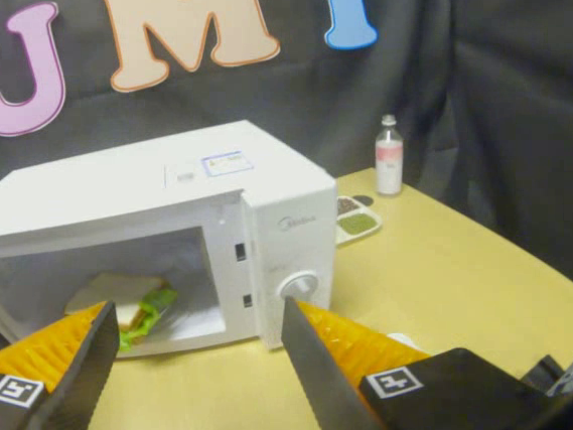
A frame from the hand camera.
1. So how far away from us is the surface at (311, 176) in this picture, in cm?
28.7 centimetres
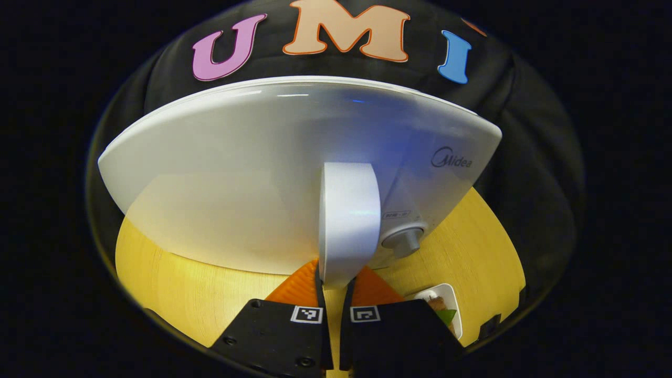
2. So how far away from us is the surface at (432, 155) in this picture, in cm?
6.6 centimetres
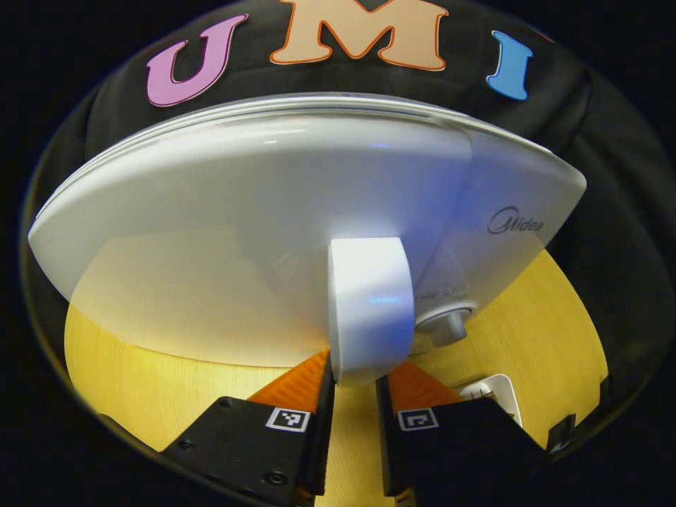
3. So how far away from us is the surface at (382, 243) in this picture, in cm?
6.5 centimetres
